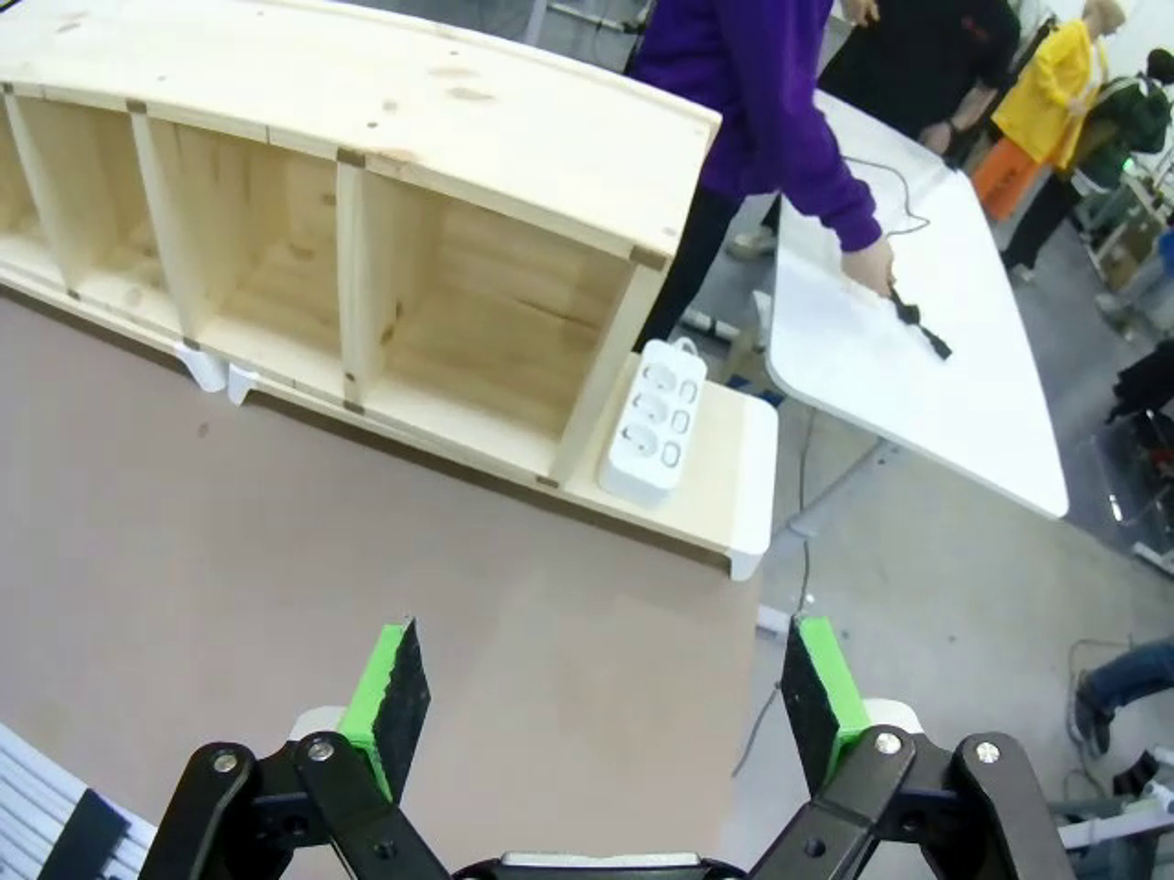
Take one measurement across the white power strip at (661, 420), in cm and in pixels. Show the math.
Actual span ~ 7.1 cm
Edges: (623, 407), (692, 432)
Span in the image = sqrt((692 - 623)**2 + (432 - 407)**2) = 73 px
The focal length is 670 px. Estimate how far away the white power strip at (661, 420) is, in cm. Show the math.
Depth = focal length * actual span / span in the image = 670 * 7.1 / 73 = 65.2 cm
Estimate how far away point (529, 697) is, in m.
0.547
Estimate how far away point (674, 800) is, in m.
0.529
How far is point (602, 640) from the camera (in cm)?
59.2
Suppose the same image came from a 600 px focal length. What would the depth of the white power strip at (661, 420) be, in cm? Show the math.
Depth = focal length * actual span / span in the image = 600 * 7.1 / 73 = 58.4 cm
